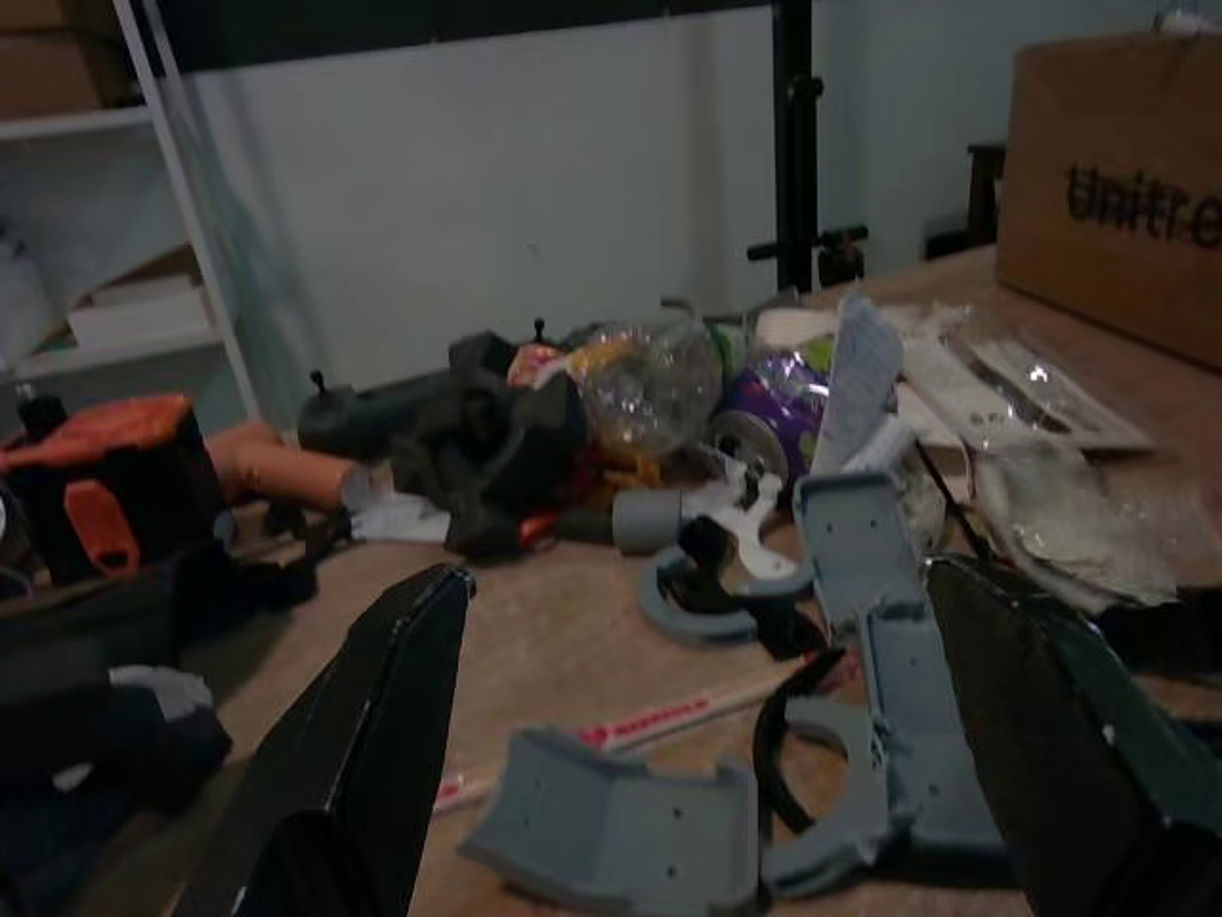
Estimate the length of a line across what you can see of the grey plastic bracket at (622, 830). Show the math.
Real size ≈ 7.5 cm
Opposite edges: (494, 806), (758, 856)
Apparent size = √((758 - 494)² + (856 - 806)²) = 269 px
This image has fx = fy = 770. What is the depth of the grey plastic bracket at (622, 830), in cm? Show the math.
Depth = focal length × real size / apparent size = 770 × 7.5 / 269 = 21.5 cm
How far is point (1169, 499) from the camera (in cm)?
35.1
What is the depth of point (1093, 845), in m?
0.068
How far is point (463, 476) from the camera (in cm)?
37.0
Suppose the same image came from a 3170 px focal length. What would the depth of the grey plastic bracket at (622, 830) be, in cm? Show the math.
Depth = focal length × real size / apparent size = 3170 × 7.5 / 269 = 88.4 cm
